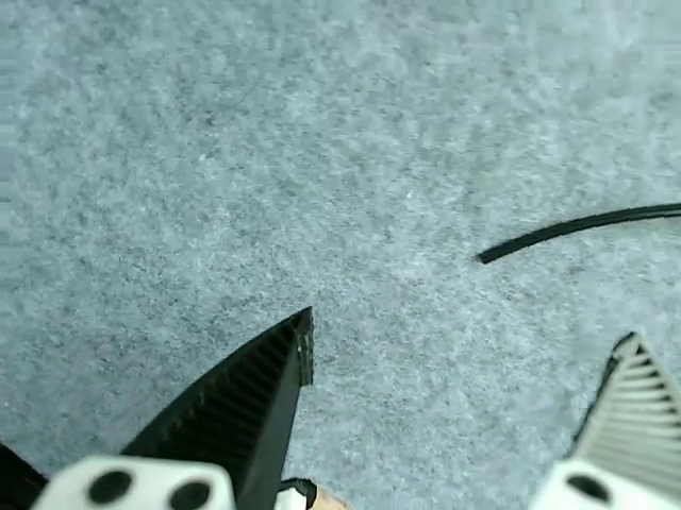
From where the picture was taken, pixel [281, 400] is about 4.0in away.
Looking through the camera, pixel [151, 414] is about 7.8in away.
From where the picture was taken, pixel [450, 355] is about 7.5in away.
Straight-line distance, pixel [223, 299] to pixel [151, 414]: 2.5in.
